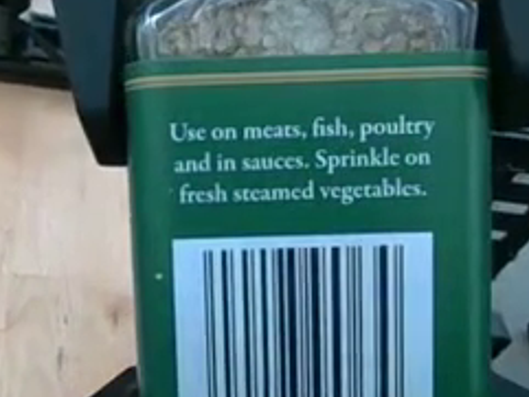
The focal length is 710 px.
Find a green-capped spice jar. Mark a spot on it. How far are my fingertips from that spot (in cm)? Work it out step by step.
Where the fingertips would meet: at (295, 388), depth ≈ 11.0 cm
Green-capped spice jar: at (308, 69), depth ≈ 7.6 cm
Forward = object depth − fingertip depth = 7.6 − 11.0 = -3.4 cm
Right of the fingertips ≈ -0.2 cm
Down from the fingertips ≈ -4.0 cm
Distance = √(forward² + right² + down²) = √((-3.4)² + (-0.2)² + (-4.0)²) = 5.3 cm
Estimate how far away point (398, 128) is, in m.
0.076
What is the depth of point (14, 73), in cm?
56.6
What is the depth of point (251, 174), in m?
0.077
